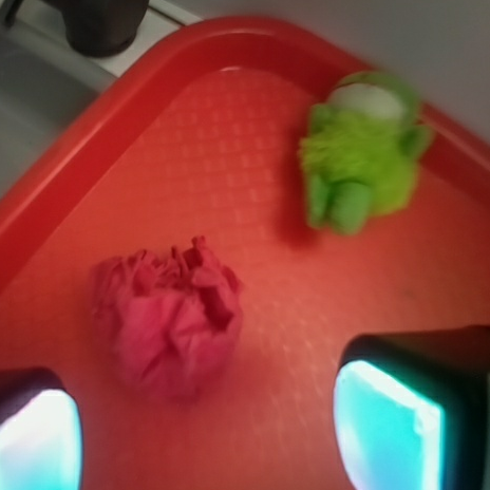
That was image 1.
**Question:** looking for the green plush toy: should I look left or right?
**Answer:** right

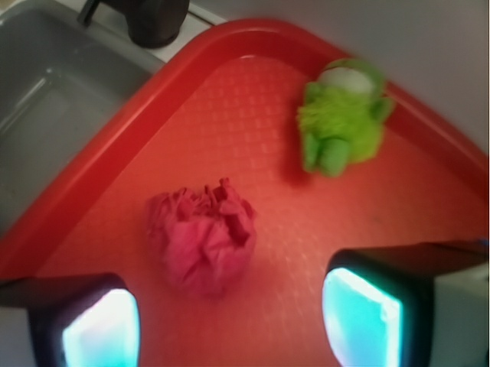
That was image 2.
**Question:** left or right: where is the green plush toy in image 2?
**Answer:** right

